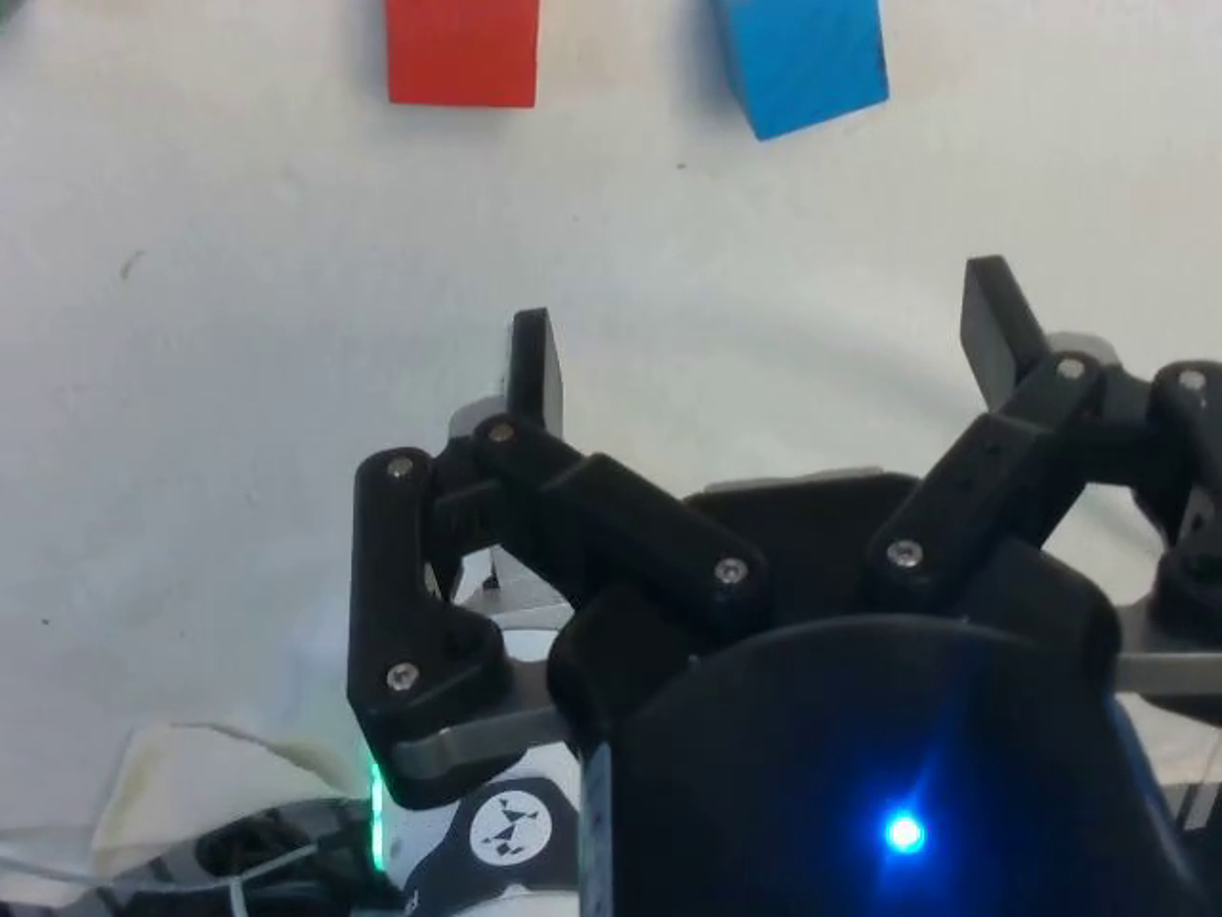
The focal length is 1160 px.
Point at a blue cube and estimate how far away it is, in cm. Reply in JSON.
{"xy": [804, 58], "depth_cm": 39.4}
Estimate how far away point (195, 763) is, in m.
0.652
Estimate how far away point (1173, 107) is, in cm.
47.7
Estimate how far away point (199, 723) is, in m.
0.639
